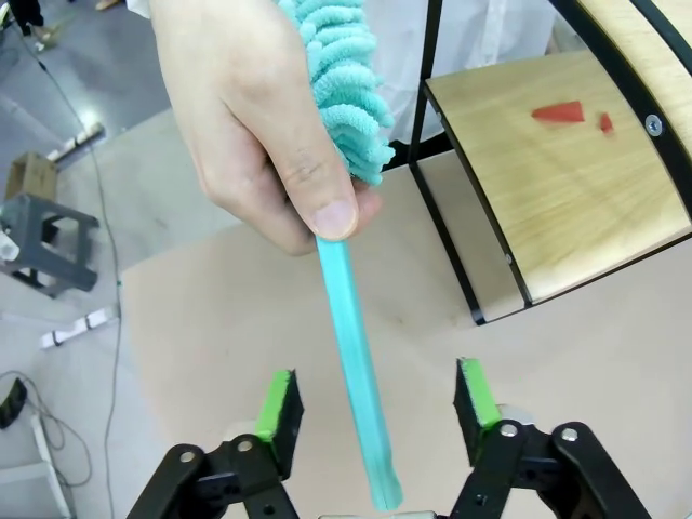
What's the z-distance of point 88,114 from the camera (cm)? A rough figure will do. 170 centimeters.
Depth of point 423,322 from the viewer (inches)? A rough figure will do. Maybe 16 inches.
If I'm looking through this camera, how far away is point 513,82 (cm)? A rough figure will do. About 30 centimeters.
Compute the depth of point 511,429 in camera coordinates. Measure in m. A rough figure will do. It's roughly 0.09 meters from the lens.
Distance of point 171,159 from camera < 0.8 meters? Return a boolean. False
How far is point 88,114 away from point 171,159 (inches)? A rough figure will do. Around 30 inches, point to point.
